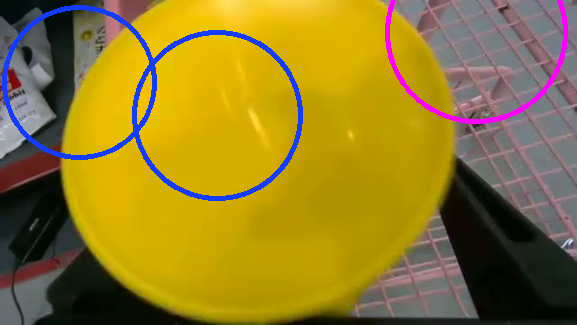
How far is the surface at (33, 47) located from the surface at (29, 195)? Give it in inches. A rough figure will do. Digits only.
27

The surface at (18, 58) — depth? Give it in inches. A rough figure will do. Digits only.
20

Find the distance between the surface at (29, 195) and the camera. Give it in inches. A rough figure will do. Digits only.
38

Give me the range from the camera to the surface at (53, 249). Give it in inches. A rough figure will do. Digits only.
36

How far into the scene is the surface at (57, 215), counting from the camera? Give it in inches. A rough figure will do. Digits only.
37

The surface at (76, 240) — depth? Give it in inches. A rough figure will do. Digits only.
36

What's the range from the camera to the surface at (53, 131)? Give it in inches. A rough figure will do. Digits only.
20

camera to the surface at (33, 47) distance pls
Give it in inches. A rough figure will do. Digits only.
21

